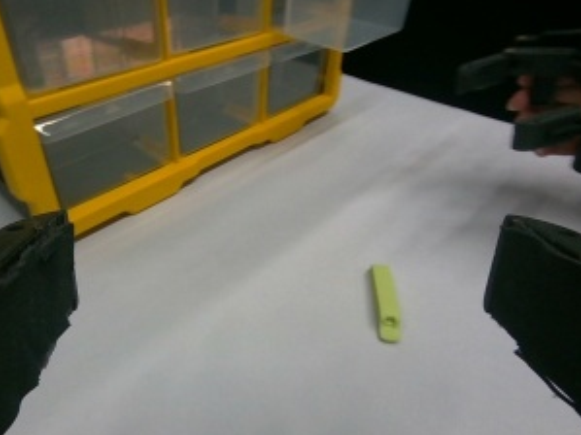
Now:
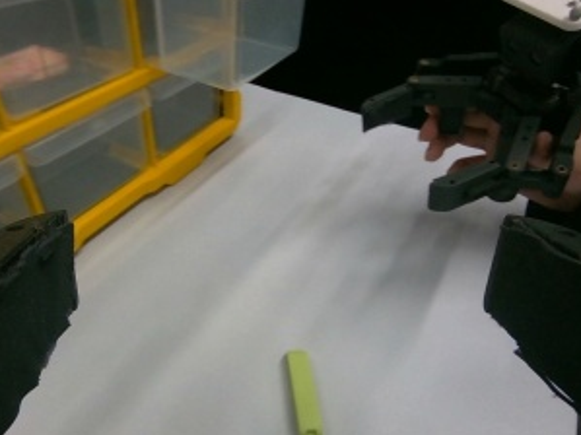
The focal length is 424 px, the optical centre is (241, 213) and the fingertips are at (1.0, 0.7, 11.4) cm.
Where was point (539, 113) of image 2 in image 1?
out of view
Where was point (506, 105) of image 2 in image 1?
out of view
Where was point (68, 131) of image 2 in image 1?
[208, 70]
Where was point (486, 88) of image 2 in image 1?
[579, 57]
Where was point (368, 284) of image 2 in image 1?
[446, 230]
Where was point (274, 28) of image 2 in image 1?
[386, 2]
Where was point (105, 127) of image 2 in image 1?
[235, 73]
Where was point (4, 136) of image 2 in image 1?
[165, 64]
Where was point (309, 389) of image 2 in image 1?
[390, 290]
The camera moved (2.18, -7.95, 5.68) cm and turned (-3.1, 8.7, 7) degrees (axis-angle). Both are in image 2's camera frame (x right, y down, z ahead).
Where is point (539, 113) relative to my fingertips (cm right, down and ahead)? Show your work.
In image 1: out of view, so can't triangulate
Estimated depth ~ 26.0 cm
Right of the camera ~ 18.5 cm
Down from the camera ~ -6.2 cm
Offset = (right, down, depth) - fingertips = (18.5, -6.2, 26.0) - (1.0, 0.7, 11.4) = (17.5, -6.9, 14.6) cm
Is that point where the fingertips would close? no
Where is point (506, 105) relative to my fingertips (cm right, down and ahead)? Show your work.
In image 1: out of view, so can't triangulate
Estimated depth ~ 27.7 cm
Right of the camera ~ 17.5 cm
Down from the camera ~ -7.2 cm
Offset = (right, down, depth) - fingertips = (17.5, -7.2, 27.7) - (1.0, 0.7, 11.4) = (16.5, -7.9, 16.3) cm
Is that point where the fingertips would close? no
